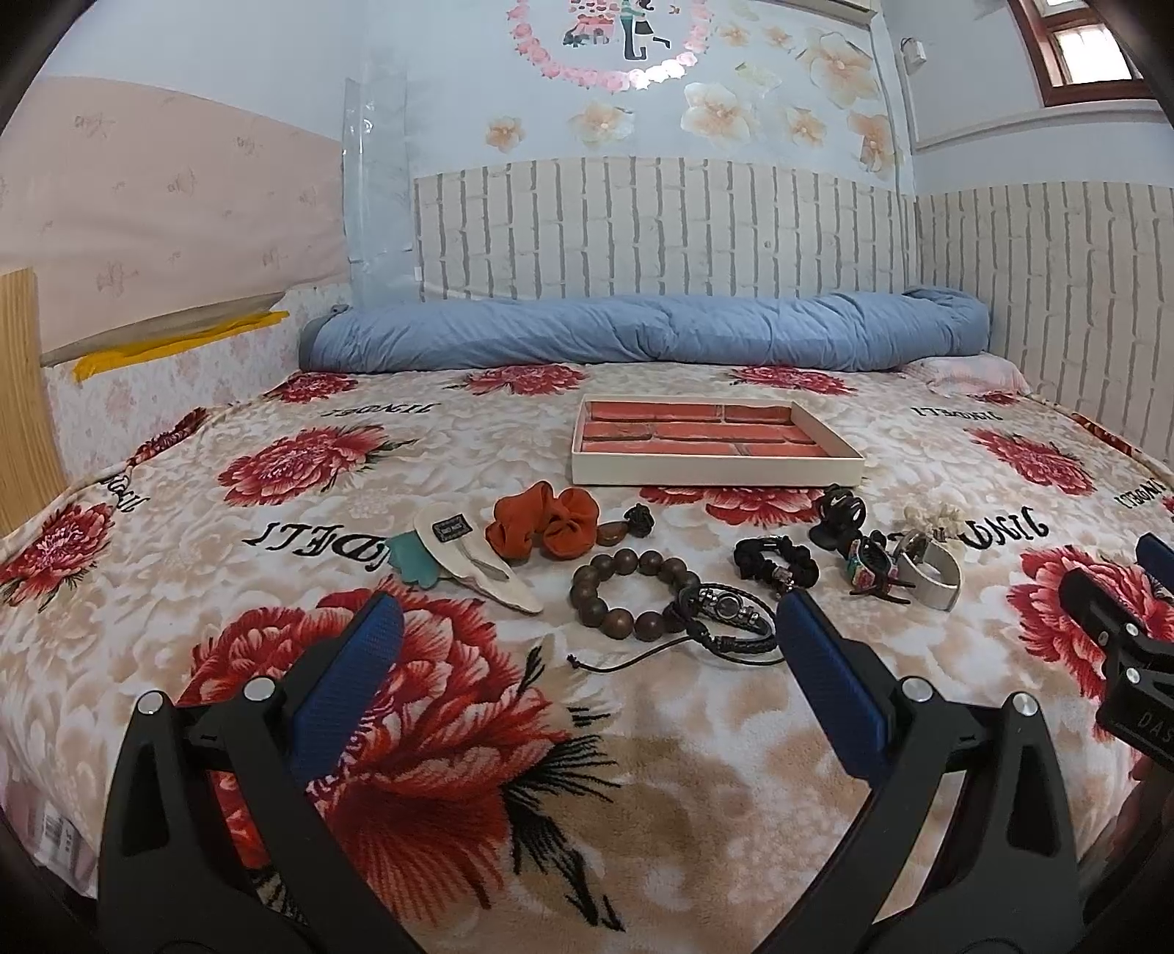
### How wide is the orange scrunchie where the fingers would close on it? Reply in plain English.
The physical width of the orange scrunchie comes out to 5.1 centimeters.

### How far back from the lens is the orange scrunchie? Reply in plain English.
The distance between the camera and the orange scrunchie comes out to 34.3 centimeters.

